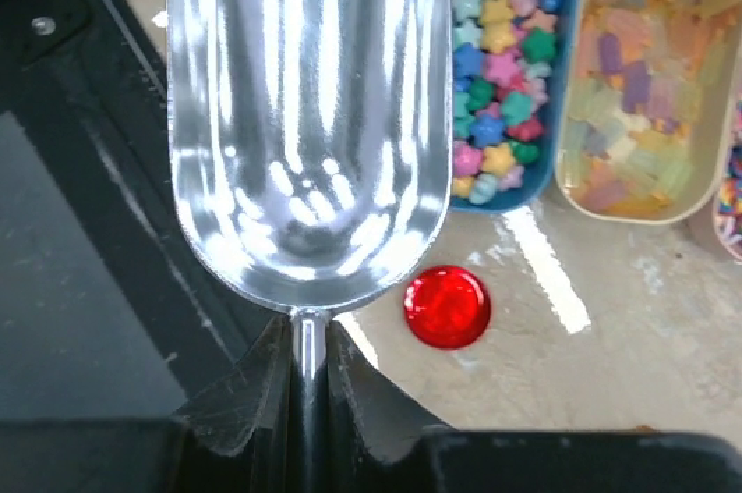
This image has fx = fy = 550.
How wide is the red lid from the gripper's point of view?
Approx. 6.3 cm.
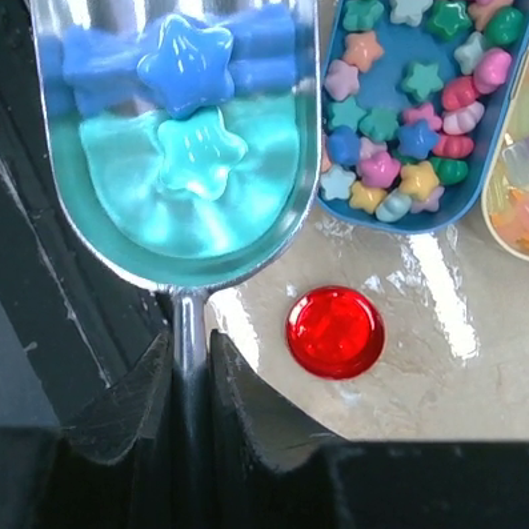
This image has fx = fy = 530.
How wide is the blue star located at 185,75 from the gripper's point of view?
Approx. 1.9 cm.
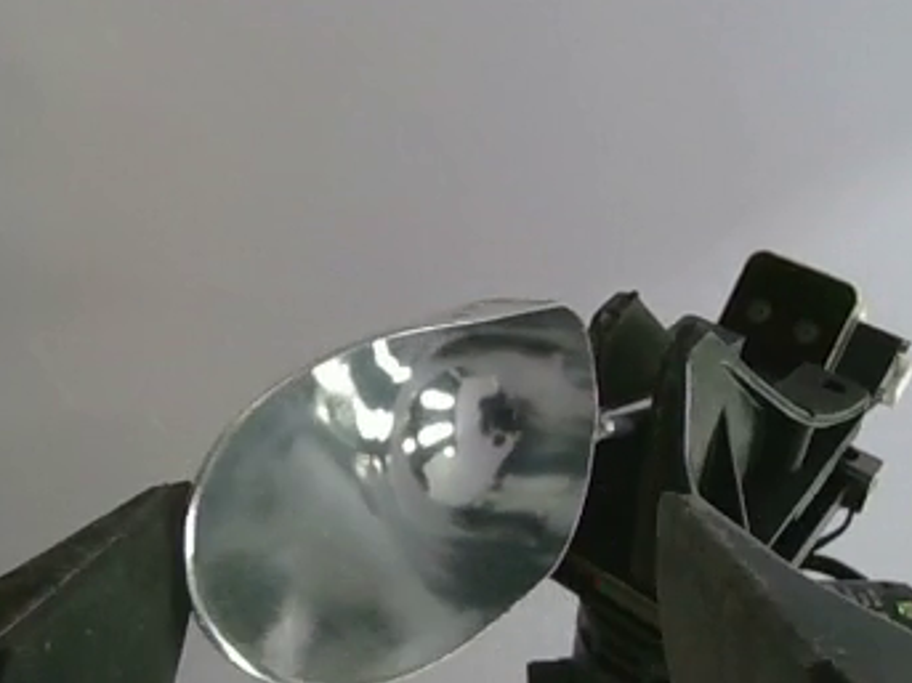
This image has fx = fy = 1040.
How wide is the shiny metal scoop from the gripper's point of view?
Approx. 5.5 cm.
